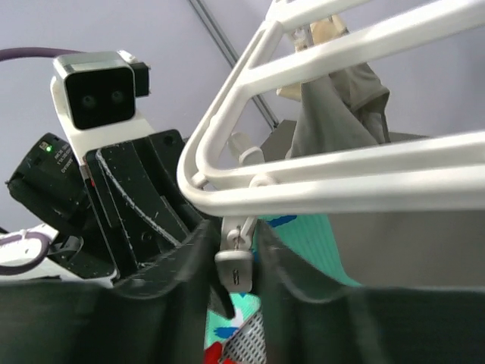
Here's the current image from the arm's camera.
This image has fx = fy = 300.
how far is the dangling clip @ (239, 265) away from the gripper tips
About 24 mm from the dangling clip @ (239, 265).
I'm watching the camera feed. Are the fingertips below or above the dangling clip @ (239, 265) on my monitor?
The fingertips appear above the dangling clip @ (239, 265) in the image.
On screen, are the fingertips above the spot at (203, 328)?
Yes.
